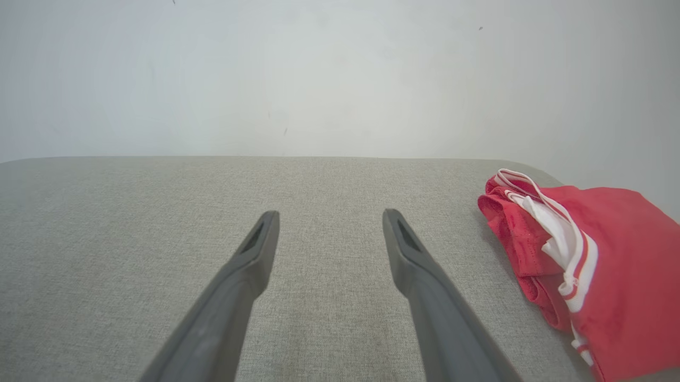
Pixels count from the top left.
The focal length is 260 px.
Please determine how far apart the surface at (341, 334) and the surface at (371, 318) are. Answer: 2.4 centimeters
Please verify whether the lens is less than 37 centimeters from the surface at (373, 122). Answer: no
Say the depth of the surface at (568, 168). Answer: 62.2 centimeters
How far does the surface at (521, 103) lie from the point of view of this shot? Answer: 54.9 centimeters
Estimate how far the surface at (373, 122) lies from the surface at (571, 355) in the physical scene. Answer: 51.3 centimeters
